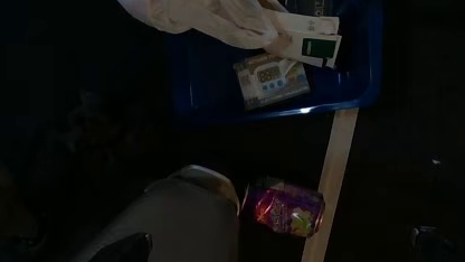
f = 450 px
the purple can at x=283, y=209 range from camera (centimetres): 57.9
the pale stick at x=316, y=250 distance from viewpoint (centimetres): 63.5
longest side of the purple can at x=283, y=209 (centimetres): 10.4
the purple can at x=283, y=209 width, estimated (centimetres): 6.7
